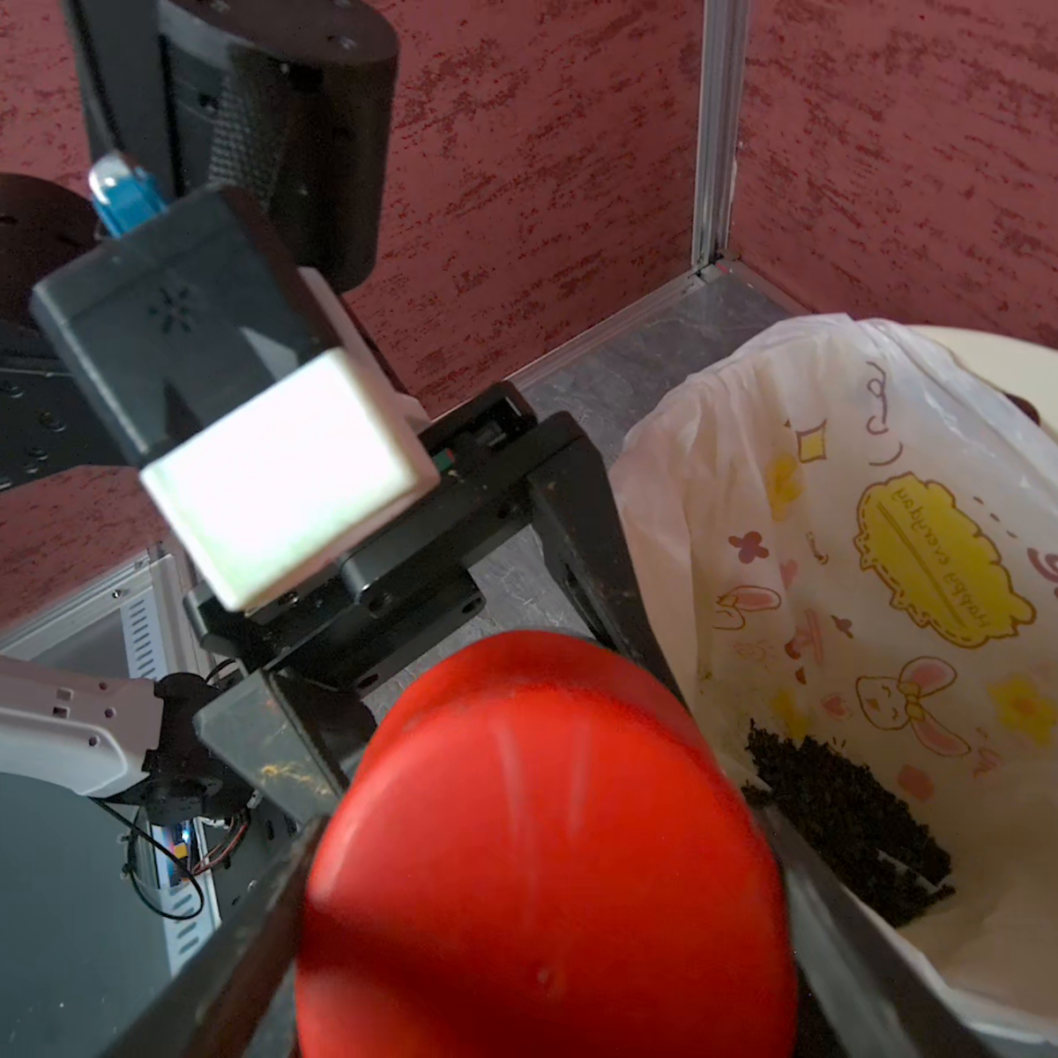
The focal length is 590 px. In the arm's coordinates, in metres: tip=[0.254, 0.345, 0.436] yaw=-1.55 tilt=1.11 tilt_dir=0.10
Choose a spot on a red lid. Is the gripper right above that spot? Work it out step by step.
Red lid: pixel (546, 894)
Going straight down, the gripper lands at: (536, 856)
Error right in the picture ≈ 0.005 m
Error up in the picture ≈ -0.007 m
Picture right, in the arm's axes = (cos(yaw), sin(yaw)) = (cos(-1.55), sin(-1.55)) = (0.021, -1.000)
Picture up, in the arm's axes = (-sin(yaw), cos(yaw)) = (1.000, 0.021)
Move = error right × picture right + error up × picture up = 0.005 × (0.021, -1.000) + (-0.007) × (1.000, 0.021) = (-0.007, -0.005) m
New position = tip + move = (0.254, 0.345) + (-0.007, -0.005) = (0.247, 0.340) m
Length of the move = √((-0.007)² + (-0.005)²) = 0.009 m
Lined up (within 0.02 m)? 0.009 < 0.02, so yes
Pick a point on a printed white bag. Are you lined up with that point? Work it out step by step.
Printed white bag: pixel (910, 597)
Going straight down, the gripper lands at: (536, 856)
Error right in the picture ≈ 0.183 m
Error up in the picture ≈ 0.158 m
Picture right, in the arm's axes = (cos(yaw), sin(yaw)) = (cos(-1.55), sin(-1.55)) = (0.021, -1.000)
Picture up, in the arm's axes = (-sin(yaw), cos(yaw)) = (1.000, 0.021)
Move = error right × picture right + error up × picture up = 0.183 × (0.021, -1.000) + 0.158 × (1.000, 0.021) = (0.162, -0.180) m
New position = tip + move = (0.254, 0.345) + (0.162, -0.180) = (0.416, 0.165) m
Length of the move = √(0.162² + (-0.180)²) = 0.242 m
Lined up (within 0.02 m)? 0.242 ≥ 0.02, so no
